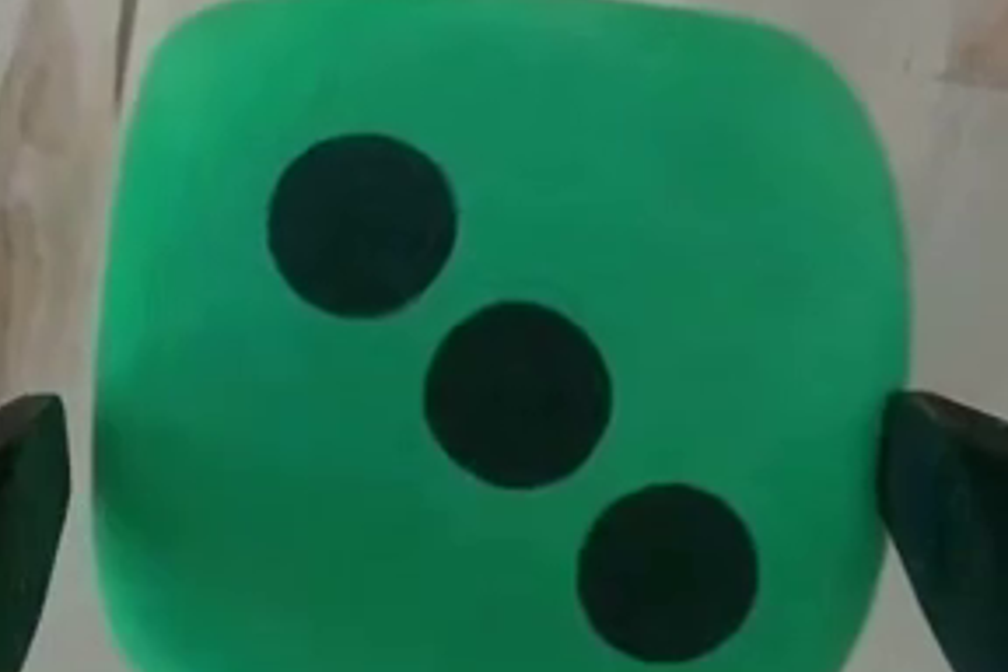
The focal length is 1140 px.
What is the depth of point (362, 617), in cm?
10.5
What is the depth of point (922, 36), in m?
0.181
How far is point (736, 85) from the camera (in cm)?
10.6
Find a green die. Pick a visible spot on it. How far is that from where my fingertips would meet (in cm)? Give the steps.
Where the fingertips would meet: at (479, 436), depth ≈ 11.0 cm
Green die: at (498, 428), depth ≈ 10.4 cm
Ahead = object depth - fingertip depth = 10.4 - 11.0 = -0.6 cm
Right of the fingertips ≈ 0.1 cm
Down from the fingertips ≈ -0.1 cm
Distance = √(ahead² + right² + down²) = √((-0.6)² + 0.1² + (-0.1)²) = 0.6 cm
